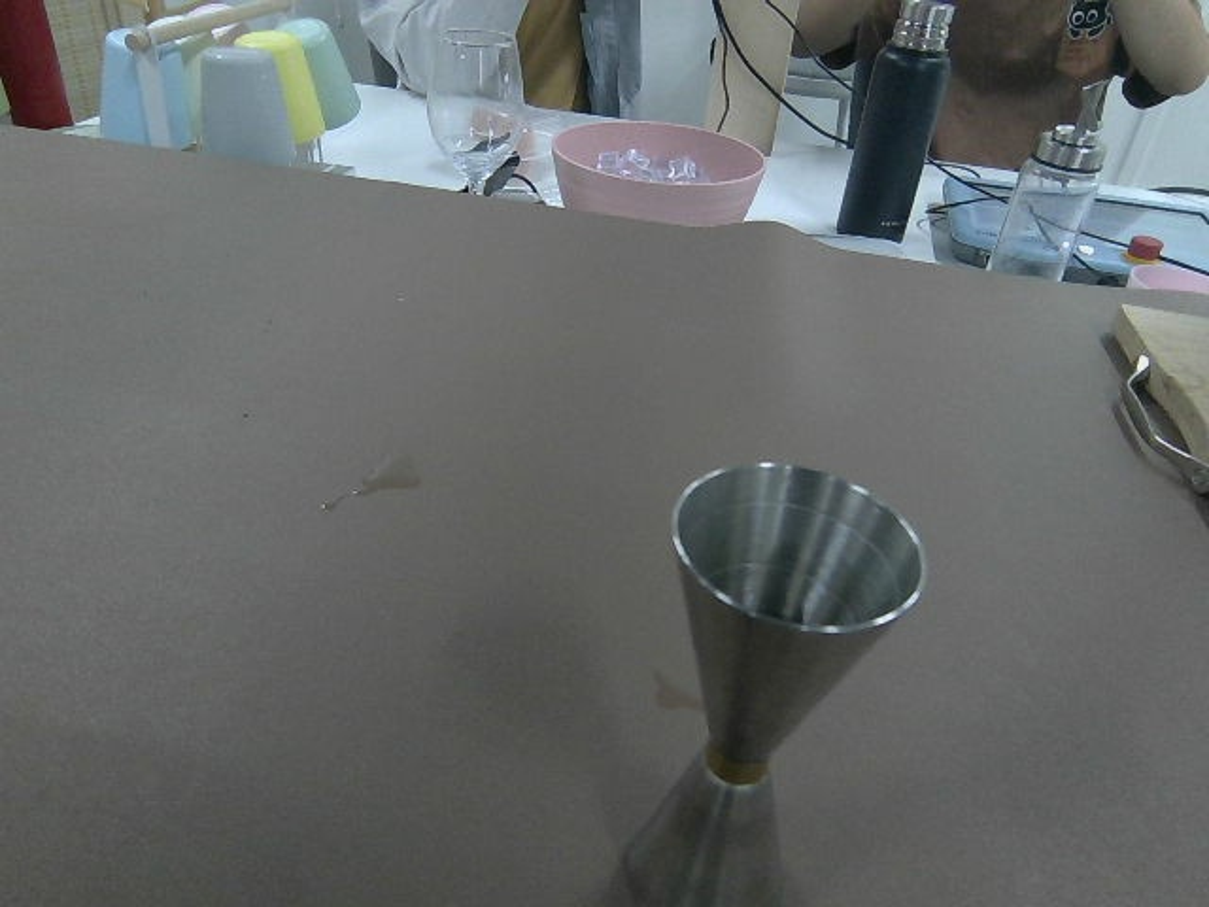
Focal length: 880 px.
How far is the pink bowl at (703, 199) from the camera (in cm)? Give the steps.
Actual size ~ 17.7 cm
Opposite edges: (554, 159), (758, 184)
Apparent size = sqrt((758 - 554)**2 + (184 - 159)**2) = 206 px
Depth = focal length * actual size / apparent size = 880 * 17.7 / 206 = 75.6 cm
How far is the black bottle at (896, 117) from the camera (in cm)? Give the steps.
Actual size ~ 6.8 cm
Opposite edges: (864, 110), (934, 126)
Apparent size = sqrt((934 - 864)**2 + (126 - 110)**2) = 72 px
Depth = focal length * actual size / apparent size = 880 * 6.8 / 72 = 83.1 cm
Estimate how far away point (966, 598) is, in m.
0.33
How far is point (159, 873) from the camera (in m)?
0.22
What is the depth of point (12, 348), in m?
0.42
